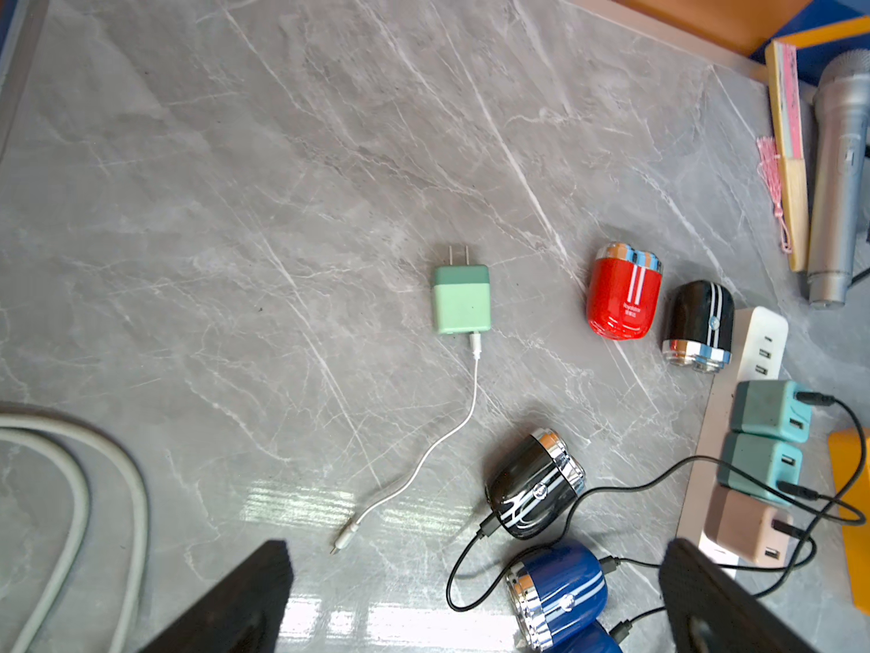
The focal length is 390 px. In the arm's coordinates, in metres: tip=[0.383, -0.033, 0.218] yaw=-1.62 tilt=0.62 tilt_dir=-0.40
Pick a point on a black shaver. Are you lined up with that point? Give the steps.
Black shaver: at (535, 485)
Spot straight below the gripper: (416, 443)
Gap right in the picture ~ 0.081 m
Gap up in the picture ~ -0.026 m
Picture right, in the arm's axes = (cos(yaw), sin(yaw)) = (cos(-1.62), sin(-1.62)) = (-0.049, -0.999)
Picture up, in the arm's axes = (-sin(yaw), cos(yaw)) = (0.999, -0.049)
Move = gap right * picture right + gap up * picture up = 0.081 * (-0.049, -0.999) + (-0.026) * (0.999, -0.049) = (-0.030, -0.080) m
Goal = tip + move = (0.383, -0.033) + (-0.030, -0.080) = (0.353, -0.113) m
Length of the move = sqrt((-0.030)**2 + (-0.080)**2) = 0.085 m
Lined up (within 0.02 m)? 0.085 >= 0.02, so no
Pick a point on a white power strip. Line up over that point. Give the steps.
White power strip: at (758, 326)
Spot straight below the gripper: (416, 443)
Gap right in the picture ~ 0.291 m
Gap up in the picture ~ 0.085 m
Picture right, in the arm's axes = (cos(yaw), sin(yaw)) = (cos(-1.62), sin(-1.62)) = (-0.049, -0.999)
Picture up, in the arm's axes = (-sin(yaw), cos(yaw)) = (0.999, -0.049)
Move = gap right * picture right + gap up * picture up = 0.291 * (-0.049, -0.999) + 0.085 * (0.999, -0.049) = (0.071, -0.295) m
Goal = tip + move = (0.383, -0.033) + (0.071, -0.295) = (0.454, -0.328) m
Length of the move = sqrt(0.071**2 + (-0.295)**2) = 0.303 m
Already lined up (within 0.02 m)? 0.303 >= 0.02, so no
